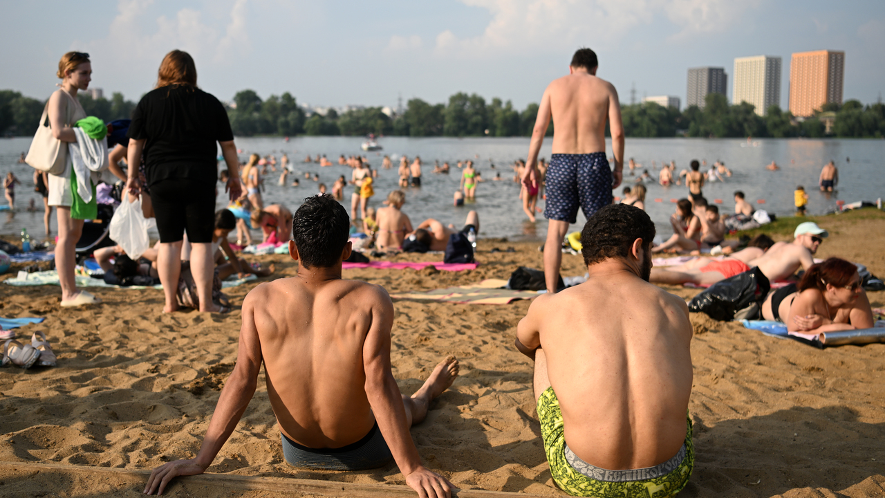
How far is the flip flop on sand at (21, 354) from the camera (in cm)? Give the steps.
Endpoints: (3, 353), (40, 353)
Actual size ≈ 21.6 cm
Size in the image = 40 − 3 = 37 px
Focal length ≈ 600 px
Depth = focal length × actual size ÷ size in the image = 600 × 21.6 ÷ 37 = 350.3 cm
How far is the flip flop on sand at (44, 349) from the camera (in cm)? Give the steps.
Endpoints: (39, 330), (48, 366)
Actual size ≈ 21.8 cm
Size in the image = √((48 − 39)² + (366 − 330)²) = 37 px
Depth = focal length × actual size ÷ size in the image = 600 × 21.8 ÷ 37 = 353.5 cm
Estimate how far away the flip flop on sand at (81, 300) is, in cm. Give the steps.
Endpoints: (60, 304), (101, 299)
Actual size ≈ 33.7 cm
Size in the image = √((101 − 60)² + (304 − 299)²) = 41 px
Depth = focal length × actual size ÷ size in the image = 600 × 33.7 ÷ 41 = 493.2 cm
